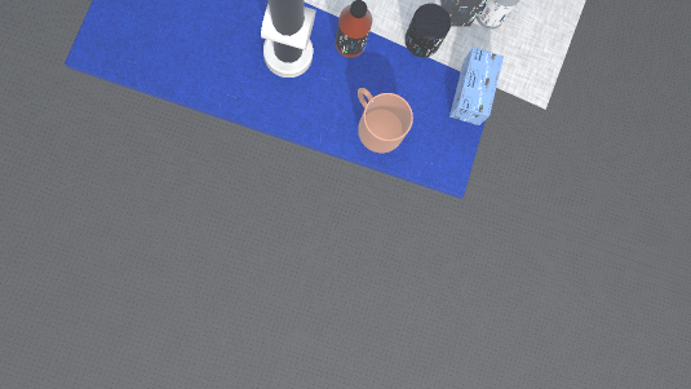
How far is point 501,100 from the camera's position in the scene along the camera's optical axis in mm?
2327

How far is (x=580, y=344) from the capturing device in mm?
2231

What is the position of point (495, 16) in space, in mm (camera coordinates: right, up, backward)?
(299, 356, -1420)

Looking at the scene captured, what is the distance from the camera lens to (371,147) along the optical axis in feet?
4.626

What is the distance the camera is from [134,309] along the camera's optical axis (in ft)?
7.045

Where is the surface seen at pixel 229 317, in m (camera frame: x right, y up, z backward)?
(-0.332, -0.352, -2.163)

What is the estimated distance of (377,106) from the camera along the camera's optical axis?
4.644ft

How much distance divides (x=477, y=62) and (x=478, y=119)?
0.112 m

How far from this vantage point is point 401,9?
1476mm

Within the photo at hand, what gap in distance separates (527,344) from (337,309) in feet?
1.937

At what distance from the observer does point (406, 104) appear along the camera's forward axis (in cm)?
133.9

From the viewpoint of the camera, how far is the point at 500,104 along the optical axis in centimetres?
232.4
